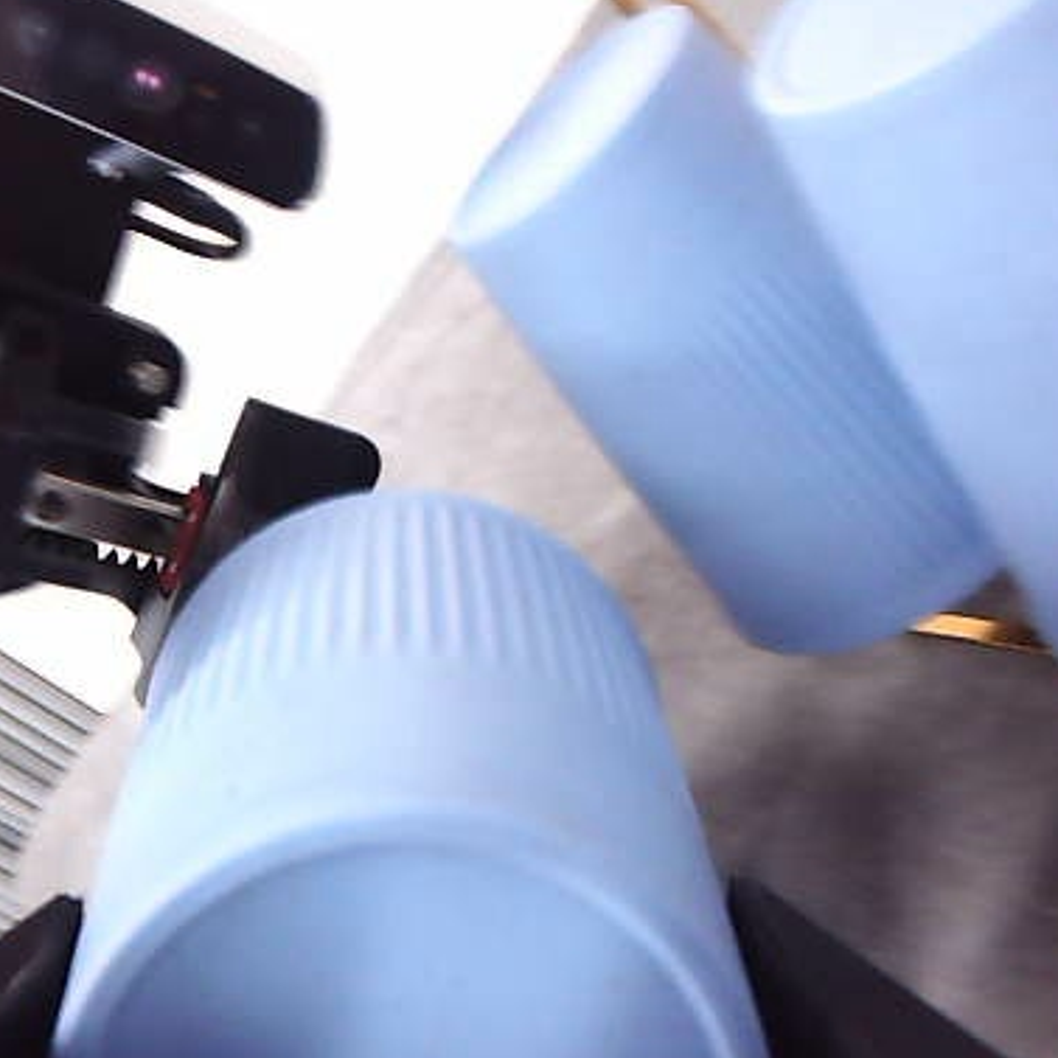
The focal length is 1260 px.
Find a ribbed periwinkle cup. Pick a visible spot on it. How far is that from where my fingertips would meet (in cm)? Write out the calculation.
Where the fingertips would meet: at (411, 934), depth: about 12.3 cm
Ribbed periwinkle cup: at (408, 1039), depth: about 9.2 cm
Ahead = object depth - fingertip depth = 9.2 - 12.3 = -3.1 cm
Right of the fingertips: about 0.0 cm
Down from the fingertips: about 0.0 cm
Distance = sqrt(ahead^2 + right^2 + down^2) = sqrt((-3.1)^2 + 0.0^2 + 0.0^2) = 3.1 cm
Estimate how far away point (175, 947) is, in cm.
9.0
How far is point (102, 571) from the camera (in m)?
0.238
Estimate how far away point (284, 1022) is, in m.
0.092
